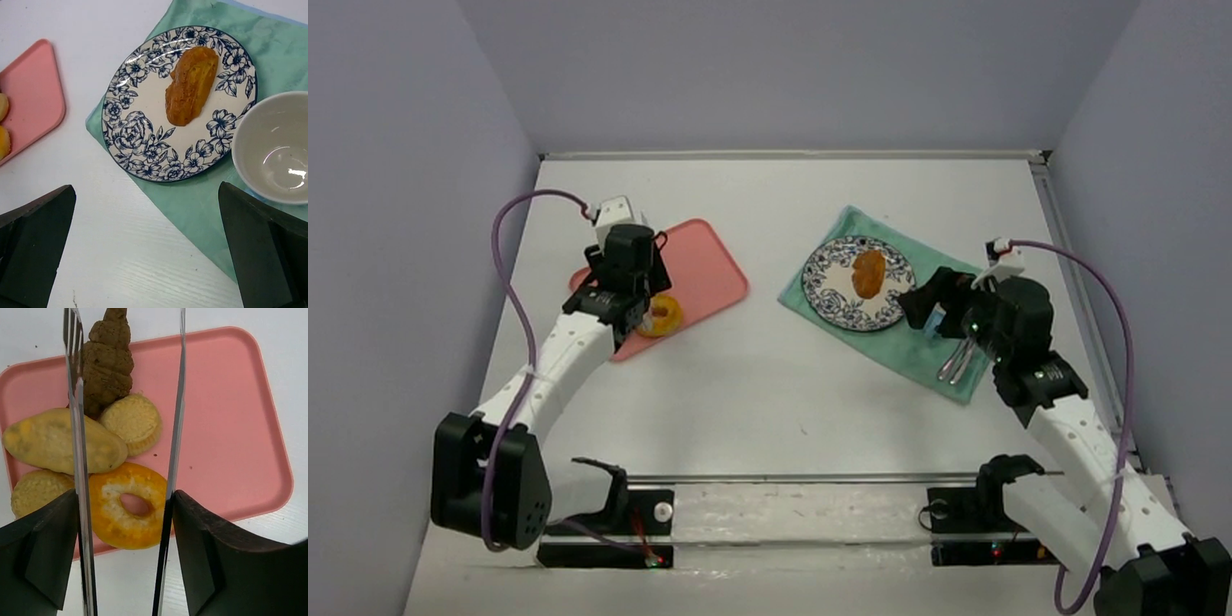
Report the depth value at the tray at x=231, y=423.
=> 29.9cm
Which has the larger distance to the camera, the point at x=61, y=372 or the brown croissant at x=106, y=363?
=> the point at x=61, y=372
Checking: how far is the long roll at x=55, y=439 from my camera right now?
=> 22.8cm
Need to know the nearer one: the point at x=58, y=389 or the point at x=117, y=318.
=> the point at x=117, y=318
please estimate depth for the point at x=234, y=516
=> 28.8cm
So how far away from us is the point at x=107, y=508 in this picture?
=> 23.5cm
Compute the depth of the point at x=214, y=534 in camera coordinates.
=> 8.0cm
